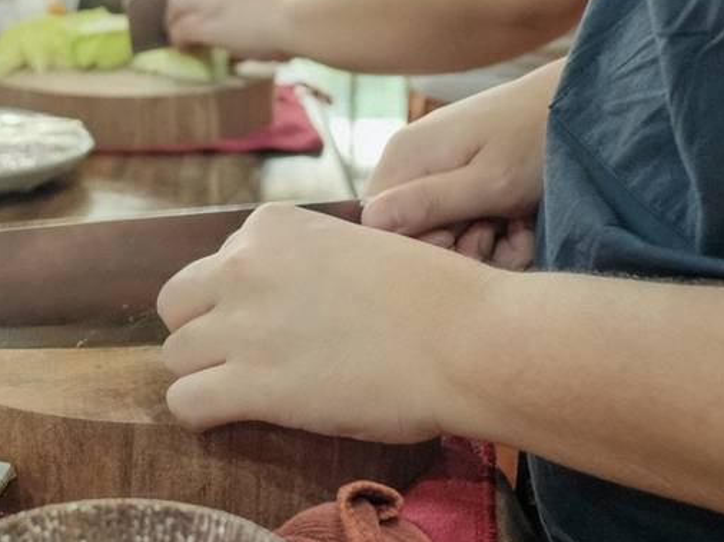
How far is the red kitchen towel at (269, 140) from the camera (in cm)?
194.6
